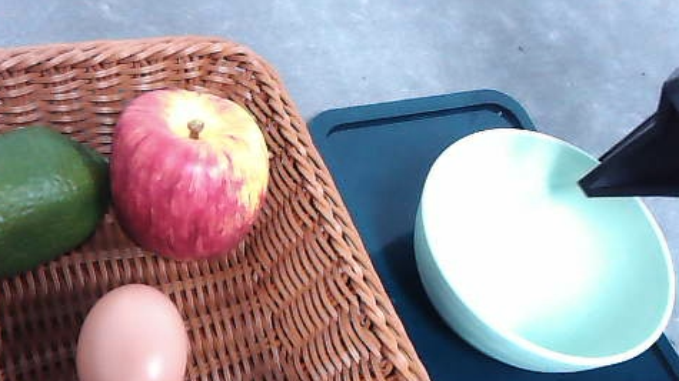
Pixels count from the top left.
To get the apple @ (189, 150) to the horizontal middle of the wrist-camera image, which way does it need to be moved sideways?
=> right
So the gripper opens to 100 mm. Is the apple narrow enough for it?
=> yes
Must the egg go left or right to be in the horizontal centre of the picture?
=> right
